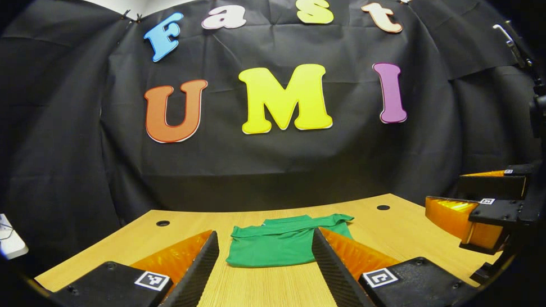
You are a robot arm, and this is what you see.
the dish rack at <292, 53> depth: Dish rack not found
point <254, 224> observed depth: 55 cm
the green shirt at <274, 244> depth (from camera): 42 cm
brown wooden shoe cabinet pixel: Not in frame
point <287, 247> observed depth: 40 cm
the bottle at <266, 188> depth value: Bottle not found
